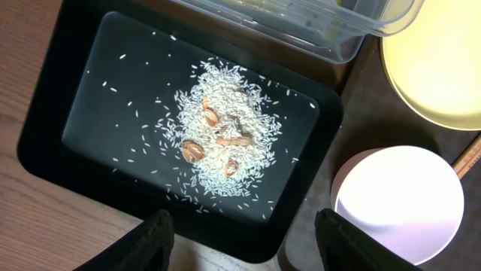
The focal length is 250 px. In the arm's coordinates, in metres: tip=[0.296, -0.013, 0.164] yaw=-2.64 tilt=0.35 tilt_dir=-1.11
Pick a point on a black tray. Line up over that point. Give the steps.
Black tray: at (64, 160)
Going straight down, the gripper lands at: (238, 151)
Offset right in the picture ≈ -0.193 m
Offset up in the picture ≈ -0.014 m
Picture right, in the arm's axes = (cos(yaw), sin(yaw)) = (cos(-2.64), sin(-2.64)) = (-0.877, -0.481)
Picture up, in the arm's axes = (-sin(yaw), cos(yaw)) = (0.481, -0.877)
Move = offset right × picture right + offset up × picture up = -0.193 × (-0.877, -0.481) + (-0.014) × (0.481, -0.877) = (0.163, 0.105) m
Goal = tip + move = (0.296, -0.013) + (0.163, 0.105) = (0.459, 0.092) m
Length of the move = √(0.163² + 0.105²) = 0.194 m
Already lined up (within 0.02 m)? 0.194 ≥ 0.02, so no
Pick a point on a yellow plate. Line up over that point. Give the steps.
Yellow plate: at (431, 53)
Going straight down, the gripper lands at: (238, 151)
Offset right in the picture ≈ 0.201 m
Offset up in the picture ≈ 0.104 m
Picture right, in the arm's axes = (cos(yaw), sin(yaw)) = (cos(-2.64), sin(-2.64)) = (-0.877, -0.481)
Picture up, in the arm's axes = (-sin(yaw), cos(yaw)) = (0.481, -0.877)
Move = offset right × picture right + offset up × picture up = 0.201 × (-0.877, -0.481) + 0.104 × (0.481, -0.877) = (-0.126, -0.188) m
Goal = tip + move = (0.296, -0.013) + (-0.126, -0.188) = (0.170, -0.201) m
Length of the move = √((-0.126)² + (-0.188)²) = 0.226 m
Already lined up (within 0.02 m)? 0.226 ≥ 0.02, so no
